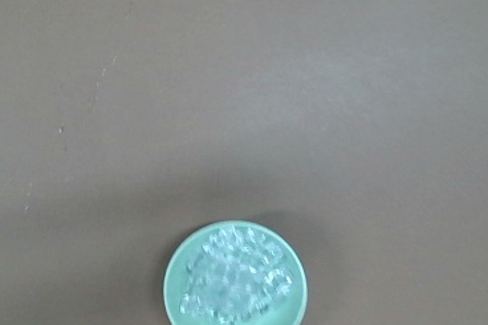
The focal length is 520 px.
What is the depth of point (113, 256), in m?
0.529
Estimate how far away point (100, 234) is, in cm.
52.7
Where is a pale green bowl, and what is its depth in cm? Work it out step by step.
Location: (175, 299)
Endpoints: (166, 312), (302, 269)
Size in pixels = sqrt((302 - 166)^2 + (312 - 269)^2) = 143 px
Physical size: about 13.7 cm
Depth = focal length * physical size / size in pixels = 520 * 13.7 / 143 = 49.8 cm
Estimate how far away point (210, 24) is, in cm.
50.5
